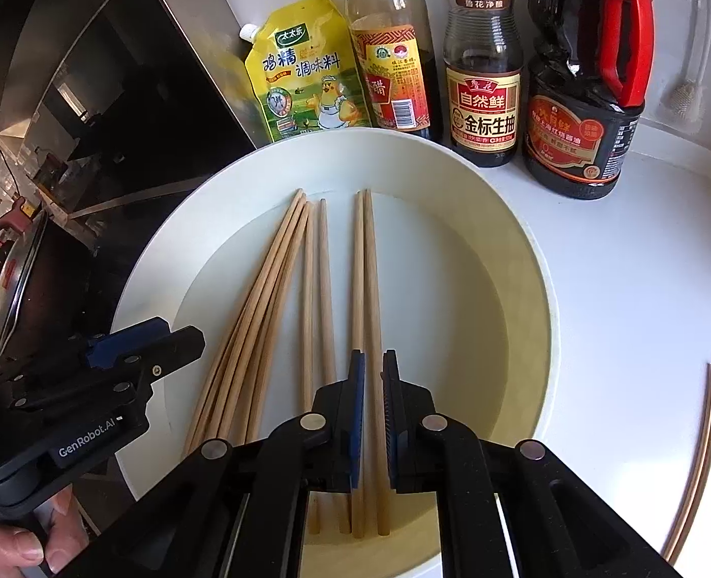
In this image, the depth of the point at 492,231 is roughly 159 millimeters.
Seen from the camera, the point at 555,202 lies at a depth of 218 millimeters.
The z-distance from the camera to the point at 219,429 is 180 millimeters.
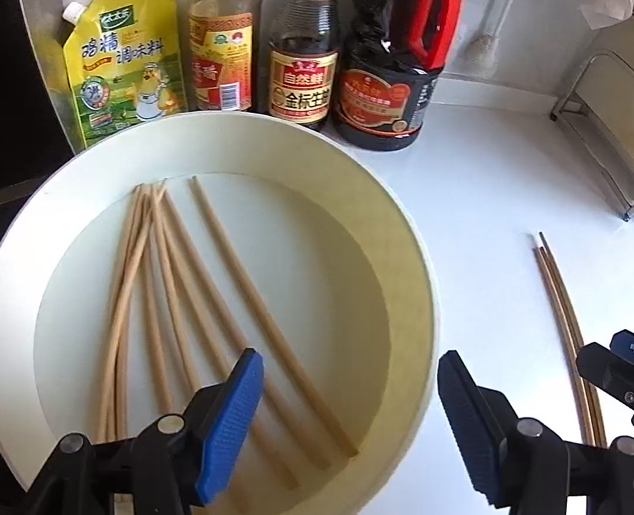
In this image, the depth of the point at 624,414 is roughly 219 millimeters.
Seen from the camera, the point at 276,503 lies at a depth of 166 millimeters.
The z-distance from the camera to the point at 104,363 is 192 millimeters.
